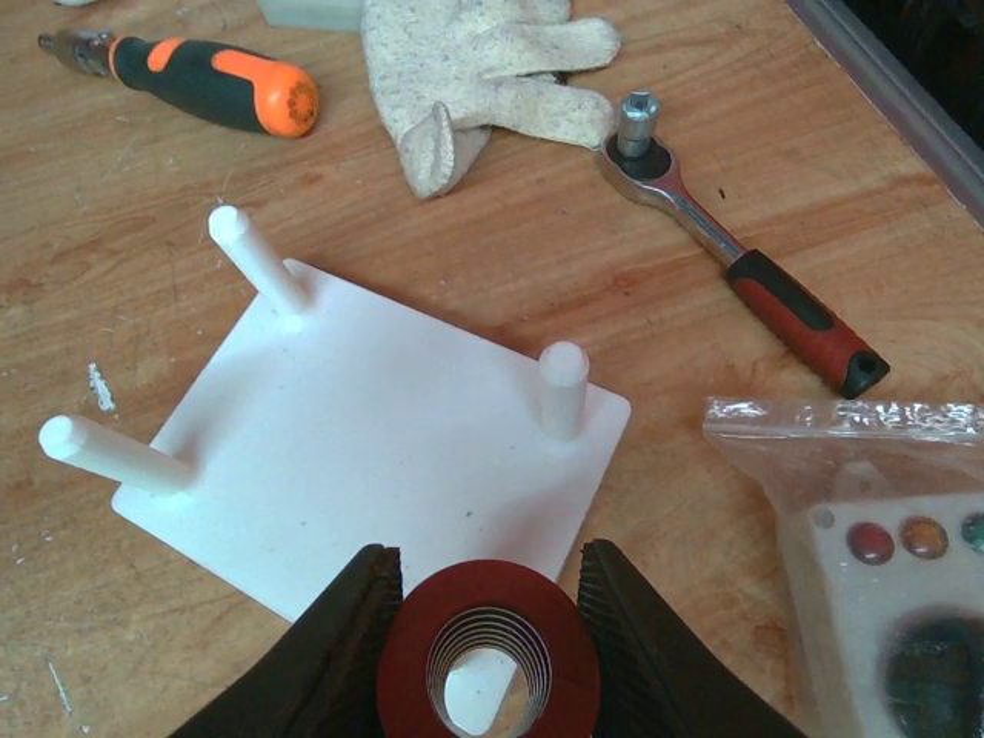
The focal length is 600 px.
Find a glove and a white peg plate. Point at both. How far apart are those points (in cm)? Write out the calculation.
Glove: pixel (478, 69), depth ≈ 28.5 cm
White peg plate: pixel (386, 446), depth ≈ 21.8 cm
Gap in the image plane ≈ 17.4 cm
Depth gap = 28.5 - 21.8 = 6.7 cm
Distance = sqrt(gap in the image plane^2 + depth gap^2) = sqrt(17.4^2 + 6.7^2) = 18.6 cm
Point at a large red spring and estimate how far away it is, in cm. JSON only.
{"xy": [488, 585], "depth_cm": 8.8}
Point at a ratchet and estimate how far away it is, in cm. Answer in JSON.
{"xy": [723, 248], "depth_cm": 24.2}
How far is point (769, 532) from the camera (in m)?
0.207
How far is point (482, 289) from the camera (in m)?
0.258
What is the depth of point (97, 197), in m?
0.303
